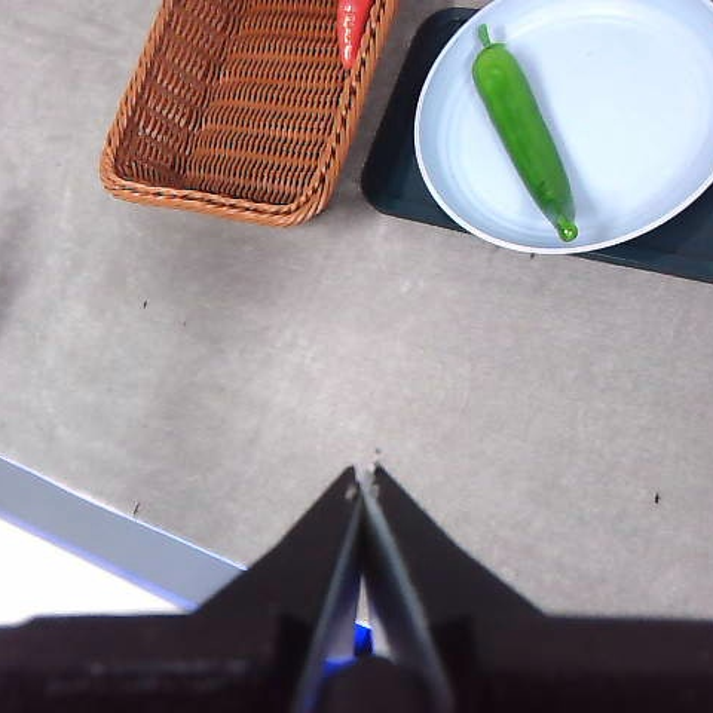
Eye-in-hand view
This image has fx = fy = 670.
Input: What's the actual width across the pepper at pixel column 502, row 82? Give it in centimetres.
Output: 2.7 centimetres
